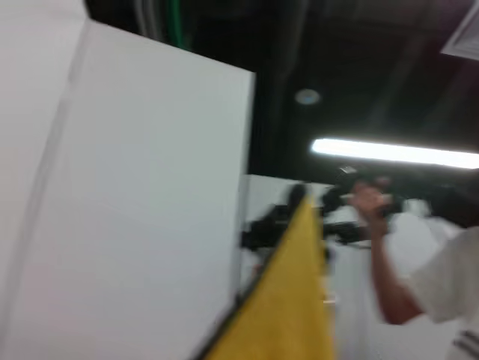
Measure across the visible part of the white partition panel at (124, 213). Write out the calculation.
Physical span ≈ 39.1 cm
Endpoints: (34, 186), (236, 247)
Span in pixels = sqrt((236 - 34)^2 + (247 - 186)^2) = 211 px
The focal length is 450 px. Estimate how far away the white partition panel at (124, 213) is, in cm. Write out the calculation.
Depth = focal length * physical span / span in pixels = 450 * 39.1 / 211 = 83.4 cm
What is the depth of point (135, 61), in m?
0.98
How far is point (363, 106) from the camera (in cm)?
330.6
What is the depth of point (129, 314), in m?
0.81
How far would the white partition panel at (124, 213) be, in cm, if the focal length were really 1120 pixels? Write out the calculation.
Depth = focal length * physical span / span in pixels = 1120 * 39.1 / 211 = 207.5 cm
